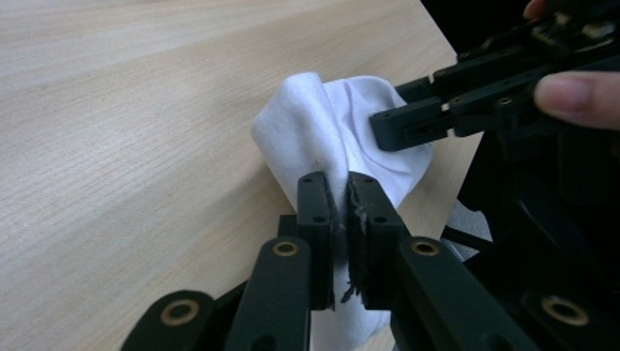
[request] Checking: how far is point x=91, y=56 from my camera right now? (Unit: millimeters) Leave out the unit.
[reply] 131
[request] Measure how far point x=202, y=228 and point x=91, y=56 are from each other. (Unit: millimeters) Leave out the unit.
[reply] 86
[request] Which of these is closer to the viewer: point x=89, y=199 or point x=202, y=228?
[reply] point x=89, y=199
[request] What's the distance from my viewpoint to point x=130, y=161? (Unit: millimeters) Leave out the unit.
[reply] 126
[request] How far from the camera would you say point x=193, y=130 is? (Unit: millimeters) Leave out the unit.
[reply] 147
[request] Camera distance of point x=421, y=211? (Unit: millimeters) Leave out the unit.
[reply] 232
